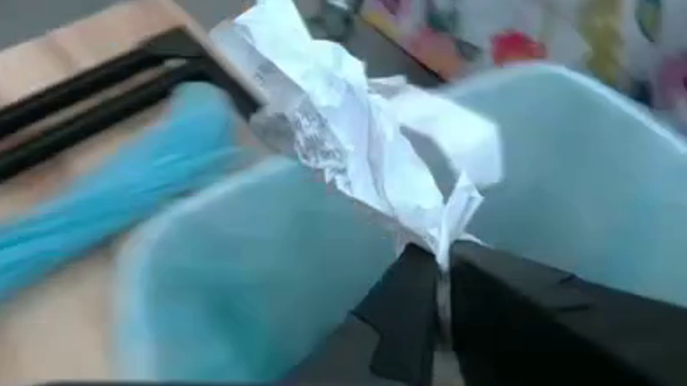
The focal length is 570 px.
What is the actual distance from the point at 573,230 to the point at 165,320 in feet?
0.660

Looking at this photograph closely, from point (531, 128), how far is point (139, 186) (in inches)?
15.06

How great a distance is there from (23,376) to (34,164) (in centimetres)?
21.6

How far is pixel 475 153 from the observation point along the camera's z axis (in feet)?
0.416

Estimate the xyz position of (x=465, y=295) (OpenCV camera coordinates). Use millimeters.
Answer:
(18, 15, 81)

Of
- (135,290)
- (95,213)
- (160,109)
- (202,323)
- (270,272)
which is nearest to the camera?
(135,290)

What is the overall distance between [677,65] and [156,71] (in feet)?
2.998

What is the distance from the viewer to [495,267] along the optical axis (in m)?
0.083

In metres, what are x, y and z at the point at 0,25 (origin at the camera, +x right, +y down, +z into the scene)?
(-1.143, -0.563, 1.942)

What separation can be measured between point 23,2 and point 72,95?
5.614 ft

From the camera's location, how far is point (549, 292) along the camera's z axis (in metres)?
0.071

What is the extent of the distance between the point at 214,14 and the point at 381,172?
6.698ft

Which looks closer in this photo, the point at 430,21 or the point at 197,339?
the point at 197,339

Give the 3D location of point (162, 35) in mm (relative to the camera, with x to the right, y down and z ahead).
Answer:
(-210, -183, 667)

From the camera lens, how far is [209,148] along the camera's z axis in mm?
552

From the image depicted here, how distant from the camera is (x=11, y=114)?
60.5 cm

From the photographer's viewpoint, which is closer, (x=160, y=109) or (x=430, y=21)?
(x=160, y=109)

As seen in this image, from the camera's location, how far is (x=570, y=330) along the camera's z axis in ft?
0.195

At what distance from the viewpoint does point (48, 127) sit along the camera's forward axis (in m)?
0.600

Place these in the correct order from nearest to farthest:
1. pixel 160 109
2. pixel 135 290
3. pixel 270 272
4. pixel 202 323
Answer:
pixel 135 290 < pixel 202 323 < pixel 270 272 < pixel 160 109

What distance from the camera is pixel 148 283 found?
191mm

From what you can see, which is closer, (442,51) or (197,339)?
(197,339)

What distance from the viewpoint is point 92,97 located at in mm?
627
